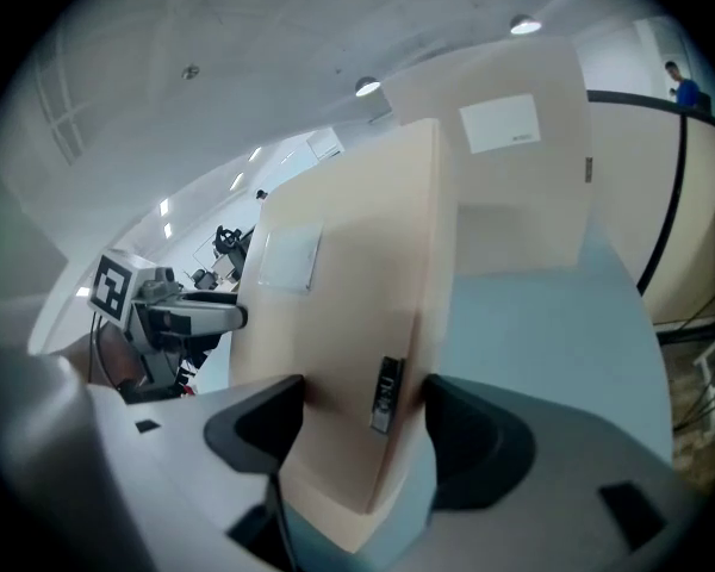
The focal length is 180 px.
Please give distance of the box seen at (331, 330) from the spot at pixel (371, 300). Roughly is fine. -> 28 mm
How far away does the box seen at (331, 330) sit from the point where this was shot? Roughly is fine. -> 93 mm
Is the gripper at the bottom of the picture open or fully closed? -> Open, around a box.
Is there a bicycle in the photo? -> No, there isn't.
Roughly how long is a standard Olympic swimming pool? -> An Olympic swimming pool is 50 metres long.
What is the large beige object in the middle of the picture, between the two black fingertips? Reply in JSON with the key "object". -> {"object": "cardboard box"}
